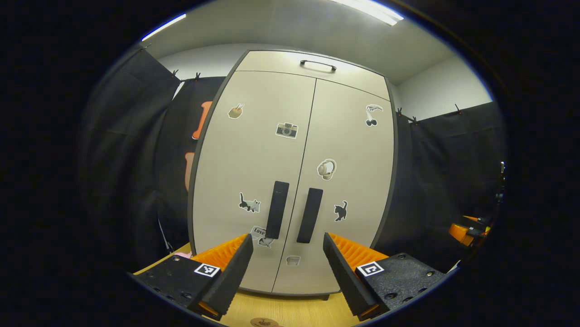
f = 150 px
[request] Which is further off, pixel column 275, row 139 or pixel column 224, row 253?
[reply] pixel column 275, row 139
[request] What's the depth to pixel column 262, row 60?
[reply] 37.2 cm
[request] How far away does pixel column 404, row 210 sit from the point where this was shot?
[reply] 66.9 cm
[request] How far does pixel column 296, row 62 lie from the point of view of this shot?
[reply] 37.7 cm
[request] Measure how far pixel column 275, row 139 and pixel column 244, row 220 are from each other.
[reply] 25.1 cm
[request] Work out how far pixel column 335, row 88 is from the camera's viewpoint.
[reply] 37.3 cm
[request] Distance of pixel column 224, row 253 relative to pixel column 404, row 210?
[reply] 100.7 cm
